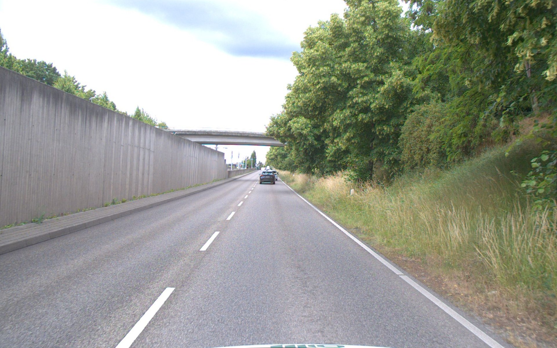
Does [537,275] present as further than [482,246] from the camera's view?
No

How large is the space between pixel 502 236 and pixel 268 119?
2856cm

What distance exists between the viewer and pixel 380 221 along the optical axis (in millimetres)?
12893

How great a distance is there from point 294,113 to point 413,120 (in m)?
6.27

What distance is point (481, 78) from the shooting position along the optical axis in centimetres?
817

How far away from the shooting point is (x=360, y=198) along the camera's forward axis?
55.0 feet

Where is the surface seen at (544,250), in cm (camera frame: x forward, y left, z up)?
(584, -333, -92)

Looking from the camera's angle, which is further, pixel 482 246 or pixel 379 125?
pixel 379 125

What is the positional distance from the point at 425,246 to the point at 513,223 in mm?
2355

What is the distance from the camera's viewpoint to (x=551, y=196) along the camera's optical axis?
708 centimetres

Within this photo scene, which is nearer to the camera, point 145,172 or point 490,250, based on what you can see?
point 490,250

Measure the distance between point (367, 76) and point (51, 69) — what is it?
7223 centimetres

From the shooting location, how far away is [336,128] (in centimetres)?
2176

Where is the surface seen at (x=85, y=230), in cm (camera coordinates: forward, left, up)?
(1204, 493, -137)

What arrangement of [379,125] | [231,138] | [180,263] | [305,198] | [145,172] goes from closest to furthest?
[180,263] < [379,125] < [145,172] < [305,198] < [231,138]

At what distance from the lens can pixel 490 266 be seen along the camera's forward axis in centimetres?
652

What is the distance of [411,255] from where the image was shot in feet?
29.8

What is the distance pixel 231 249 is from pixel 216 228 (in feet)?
11.8

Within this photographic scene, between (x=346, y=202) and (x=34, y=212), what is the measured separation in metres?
10.7

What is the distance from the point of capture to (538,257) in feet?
19.5

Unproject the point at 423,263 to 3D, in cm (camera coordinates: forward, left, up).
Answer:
(828, -256, -150)

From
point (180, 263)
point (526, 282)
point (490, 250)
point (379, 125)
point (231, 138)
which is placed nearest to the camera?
point (526, 282)

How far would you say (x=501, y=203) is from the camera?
962 cm
